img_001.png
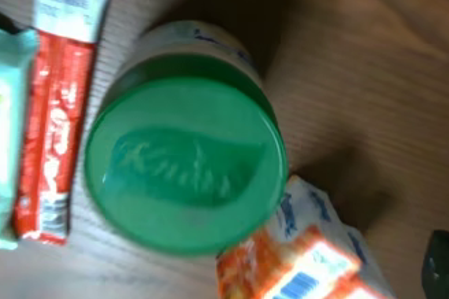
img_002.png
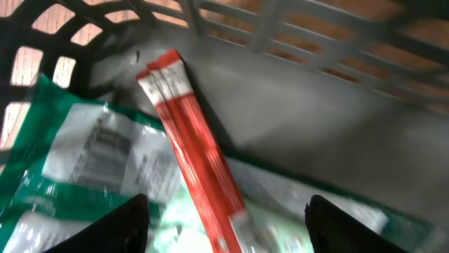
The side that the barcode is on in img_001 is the right.
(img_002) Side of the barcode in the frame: left.
